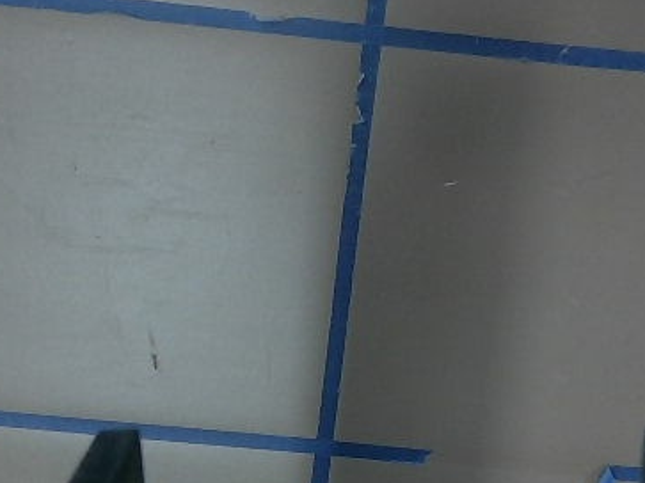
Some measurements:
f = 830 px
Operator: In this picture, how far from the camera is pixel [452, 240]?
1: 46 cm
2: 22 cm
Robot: 1
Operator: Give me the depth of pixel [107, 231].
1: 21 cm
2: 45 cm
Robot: 2
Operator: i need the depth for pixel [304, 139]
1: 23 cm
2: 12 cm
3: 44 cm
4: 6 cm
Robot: 3
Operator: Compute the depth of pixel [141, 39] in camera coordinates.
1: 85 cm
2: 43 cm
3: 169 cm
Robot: 2
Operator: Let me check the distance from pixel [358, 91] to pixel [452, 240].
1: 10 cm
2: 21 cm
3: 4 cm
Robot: 1
